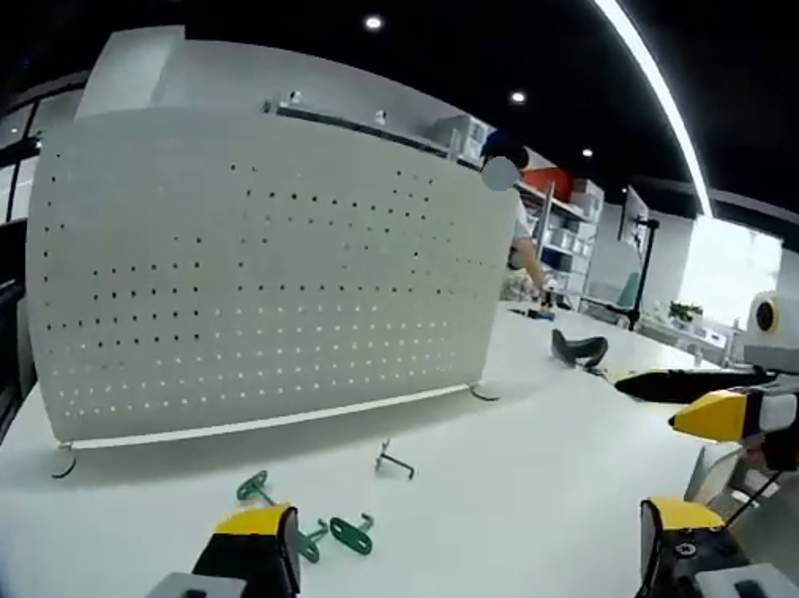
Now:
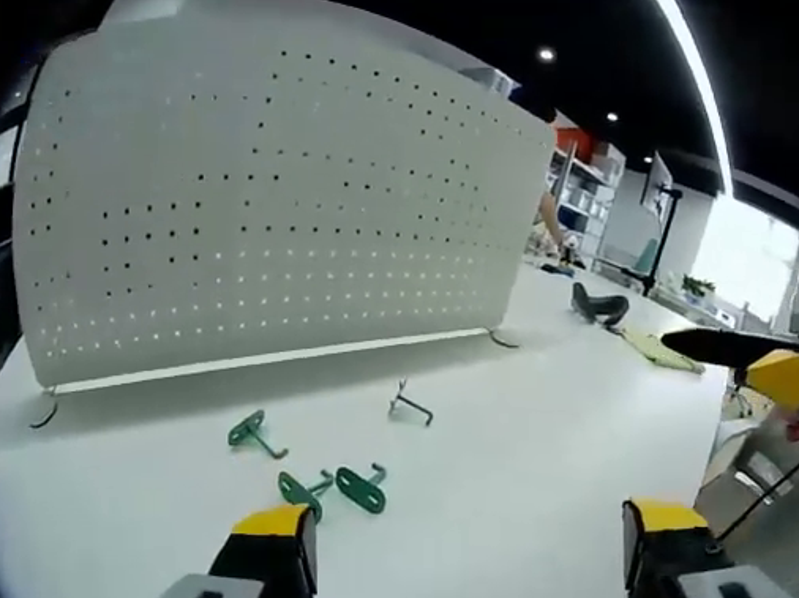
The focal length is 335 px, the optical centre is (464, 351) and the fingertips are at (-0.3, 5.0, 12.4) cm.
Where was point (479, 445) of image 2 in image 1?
[458, 495]
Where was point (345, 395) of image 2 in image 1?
[334, 455]
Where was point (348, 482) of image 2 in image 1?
[340, 529]
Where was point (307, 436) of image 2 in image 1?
[303, 492]
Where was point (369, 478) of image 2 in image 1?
[358, 526]
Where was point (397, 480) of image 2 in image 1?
[383, 528]
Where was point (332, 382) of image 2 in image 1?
[322, 444]
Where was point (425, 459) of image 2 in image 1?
[411, 509]
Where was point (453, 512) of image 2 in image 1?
[434, 553]
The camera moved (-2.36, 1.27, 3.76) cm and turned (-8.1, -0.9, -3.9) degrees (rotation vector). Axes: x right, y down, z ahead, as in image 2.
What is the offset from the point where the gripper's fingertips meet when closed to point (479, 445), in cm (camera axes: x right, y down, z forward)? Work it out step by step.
Match in image 1: (458, 495)
Lens distortion: too large to triangulate
Depth ≈ 31.7 cm
Right of the camera ≈ 1.5 cm
Down from the camera ≈ 9.2 cm
Offset = (right, down, depth) - fingertips = (1.5, 9.2, 31.7) - (-0.3, 5.0, 12.4) = (1.8, 4.2, 19.3) cm
Would closing now pinch that exact spot? no
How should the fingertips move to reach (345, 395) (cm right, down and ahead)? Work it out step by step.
Match in image 1: (334, 455)
Lens distortion: small
Corrected for the turn = (334, 455) rotated by (8.1, 0.9, 3.9) degrees = (339, 396)
Parallax in x = 339 - 345 = -6 px, too small to triangulate
Depth ≈ 33.1 cm
Right of the camera ≈ -12.4 cm
Down from the camera ≈ 4.5 cm
Offset = (right, down, depth) - fingertips = (-12.4, 4.5, 33.1) - (-0.3, 5.0, 12.4) = (-12.1, -0.5, 20.7) cm
Would closing now pinch that exact spot? no
